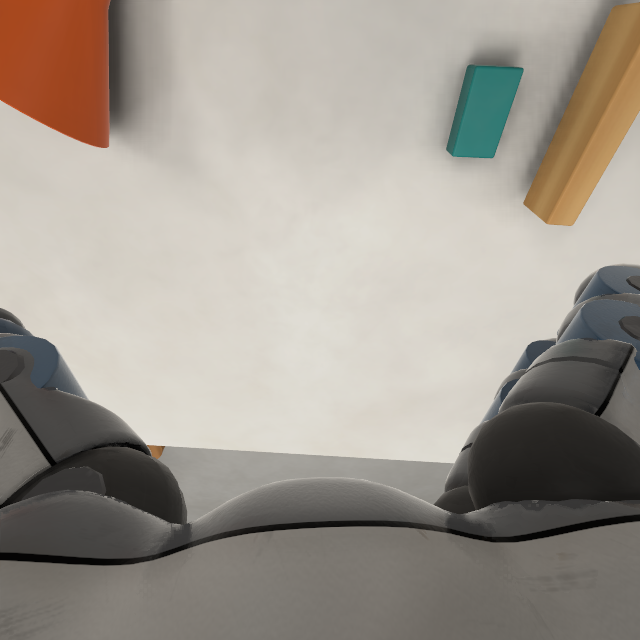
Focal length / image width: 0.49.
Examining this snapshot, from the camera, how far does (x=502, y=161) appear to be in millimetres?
294

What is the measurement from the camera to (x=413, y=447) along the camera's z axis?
608 millimetres

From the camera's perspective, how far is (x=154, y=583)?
32mm

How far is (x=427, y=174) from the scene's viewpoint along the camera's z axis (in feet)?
0.993

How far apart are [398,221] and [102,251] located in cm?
32.2

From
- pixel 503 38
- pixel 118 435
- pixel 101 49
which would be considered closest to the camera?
pixel 118 435

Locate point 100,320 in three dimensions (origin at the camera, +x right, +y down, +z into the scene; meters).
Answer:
(-0.286, 0.001, 0.431)

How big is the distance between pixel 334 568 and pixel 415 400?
522mm

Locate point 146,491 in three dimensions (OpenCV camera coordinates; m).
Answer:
(-0.028, 0.028, 0.053)

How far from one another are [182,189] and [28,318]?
301 mm

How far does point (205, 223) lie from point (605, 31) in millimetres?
342

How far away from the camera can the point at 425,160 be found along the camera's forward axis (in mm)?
295

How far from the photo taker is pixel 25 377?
0.065 m

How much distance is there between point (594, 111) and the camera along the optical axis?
222 mm

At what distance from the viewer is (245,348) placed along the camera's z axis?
1.495 feet

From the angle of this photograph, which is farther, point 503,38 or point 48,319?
point 48,319

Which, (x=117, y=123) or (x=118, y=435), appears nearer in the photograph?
(x=118, y=435)

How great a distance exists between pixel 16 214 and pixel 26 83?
0.207 m

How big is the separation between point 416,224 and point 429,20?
15.4cm

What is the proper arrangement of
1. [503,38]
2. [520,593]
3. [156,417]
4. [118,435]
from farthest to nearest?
[156,417]
[503,38]
[118,435]
[520,593]

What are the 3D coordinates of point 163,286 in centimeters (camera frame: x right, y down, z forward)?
(-18.6, -4.0, 39.3)

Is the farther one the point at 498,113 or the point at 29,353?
the point at 498,113

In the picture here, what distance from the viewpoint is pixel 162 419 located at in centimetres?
57.5
